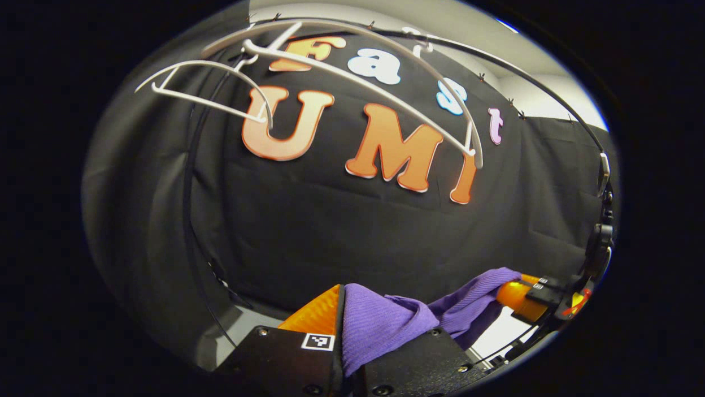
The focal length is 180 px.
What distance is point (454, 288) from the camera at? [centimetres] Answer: 78.2cm
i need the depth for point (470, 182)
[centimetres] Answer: 69.1cm
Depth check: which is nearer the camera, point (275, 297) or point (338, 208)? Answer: Point (338, 208)
